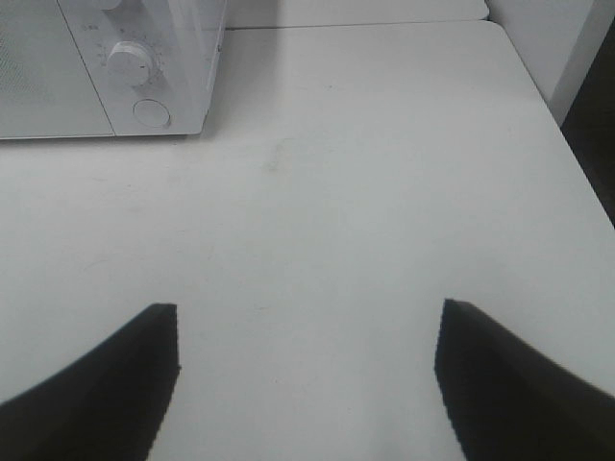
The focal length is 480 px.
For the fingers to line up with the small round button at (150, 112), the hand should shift 153 mm left.
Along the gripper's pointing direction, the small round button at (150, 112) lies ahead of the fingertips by 399 mm.
